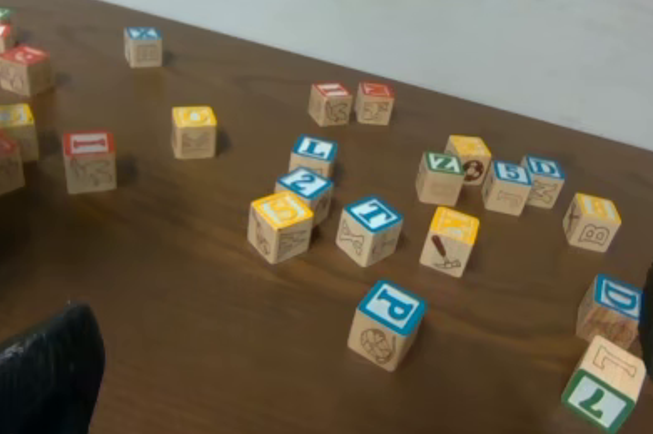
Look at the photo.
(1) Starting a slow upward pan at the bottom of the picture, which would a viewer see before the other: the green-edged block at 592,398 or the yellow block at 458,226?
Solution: the green-edged block
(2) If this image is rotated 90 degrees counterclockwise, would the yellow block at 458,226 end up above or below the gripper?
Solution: above
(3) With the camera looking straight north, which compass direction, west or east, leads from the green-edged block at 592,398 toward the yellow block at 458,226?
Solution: west
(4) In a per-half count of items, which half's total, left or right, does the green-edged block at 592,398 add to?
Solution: right
